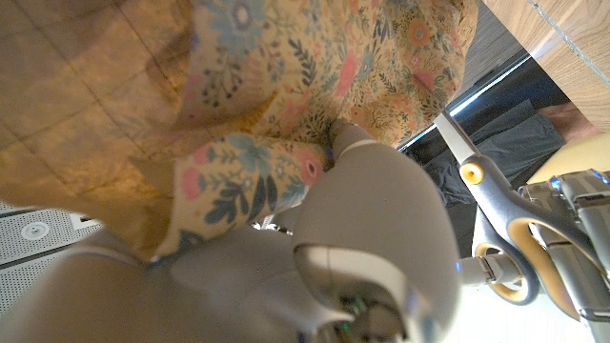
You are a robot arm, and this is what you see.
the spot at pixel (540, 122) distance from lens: 871 millimeters
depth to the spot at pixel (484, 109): 1439 millimeters
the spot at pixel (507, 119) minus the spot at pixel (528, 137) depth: 148 millimeters
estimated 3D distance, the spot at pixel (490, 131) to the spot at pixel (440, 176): 353 millimeters
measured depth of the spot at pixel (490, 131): 1071 millimeters
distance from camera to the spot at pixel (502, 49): 1364 millimeters
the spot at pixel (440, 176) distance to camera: 1347 millimeters
